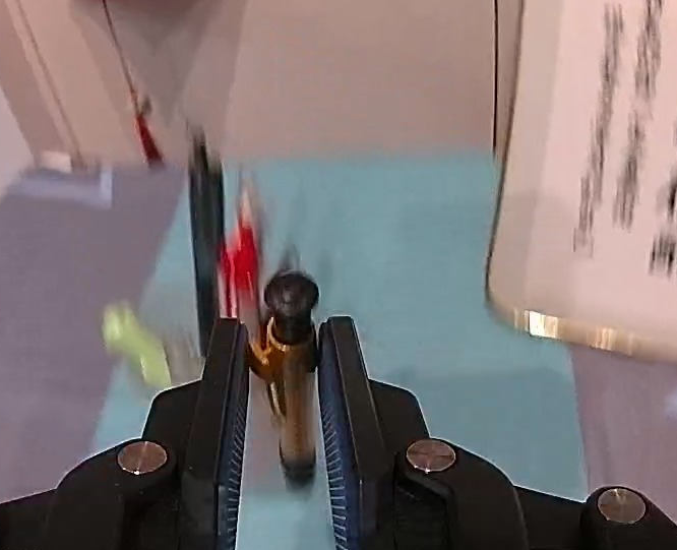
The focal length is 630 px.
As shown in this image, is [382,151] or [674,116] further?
[382,151]

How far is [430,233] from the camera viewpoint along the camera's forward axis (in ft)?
1.289

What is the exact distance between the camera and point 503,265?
0.329m

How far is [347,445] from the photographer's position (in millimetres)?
88

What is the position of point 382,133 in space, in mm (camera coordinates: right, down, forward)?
(50, -154, 677)

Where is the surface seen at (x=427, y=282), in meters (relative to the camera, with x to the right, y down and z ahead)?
(0.052, 0.005, 0.367)

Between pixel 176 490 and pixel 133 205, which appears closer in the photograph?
pixel 176 490

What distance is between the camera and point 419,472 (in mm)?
81

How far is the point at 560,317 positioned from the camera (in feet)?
1.067

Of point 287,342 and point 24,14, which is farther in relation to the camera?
point 24,14

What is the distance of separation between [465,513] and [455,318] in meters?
0.278

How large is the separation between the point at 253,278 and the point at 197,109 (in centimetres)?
50.3

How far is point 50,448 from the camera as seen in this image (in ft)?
1.023

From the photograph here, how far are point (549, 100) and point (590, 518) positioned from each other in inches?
10.02

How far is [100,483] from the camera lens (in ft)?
0.249

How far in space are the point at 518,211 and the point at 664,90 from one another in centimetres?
9.8

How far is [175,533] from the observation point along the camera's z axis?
0.075 metres

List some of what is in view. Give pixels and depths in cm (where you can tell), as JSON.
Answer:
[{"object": "orange pen", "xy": [287, 385]}, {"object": "cup", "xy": [231, 253], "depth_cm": 22.9}]
